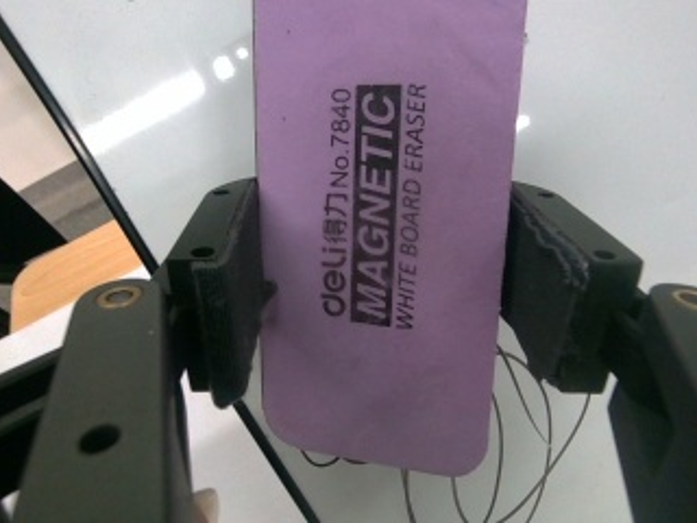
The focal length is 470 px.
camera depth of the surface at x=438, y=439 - 10.5 cm.
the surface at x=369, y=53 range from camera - 9.2 cm.
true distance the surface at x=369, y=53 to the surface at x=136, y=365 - 7.0 cm.
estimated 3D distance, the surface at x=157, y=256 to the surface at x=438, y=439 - 8.0 cm.
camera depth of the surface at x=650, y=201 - 13.9 cm.
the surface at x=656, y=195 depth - 13.9 cm.
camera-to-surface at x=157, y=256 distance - 11.8 cm.
